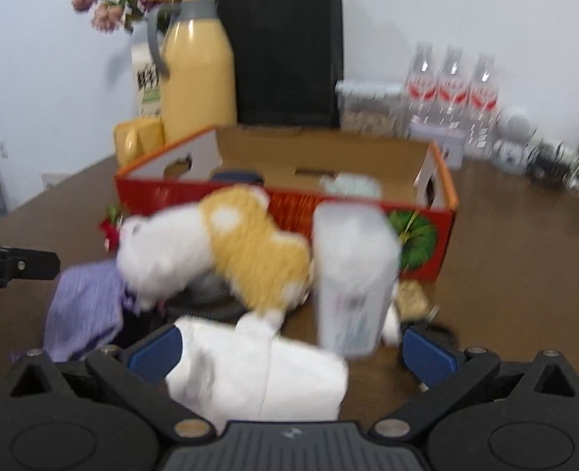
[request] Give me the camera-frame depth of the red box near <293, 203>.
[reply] 27.0 cm
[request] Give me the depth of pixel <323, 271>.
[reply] 18.0 cm
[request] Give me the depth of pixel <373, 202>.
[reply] 24.8 cm
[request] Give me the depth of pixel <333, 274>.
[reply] 17.6 cm
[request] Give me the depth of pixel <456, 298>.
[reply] 25.4 cm
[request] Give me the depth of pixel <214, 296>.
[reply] 24.2 cm
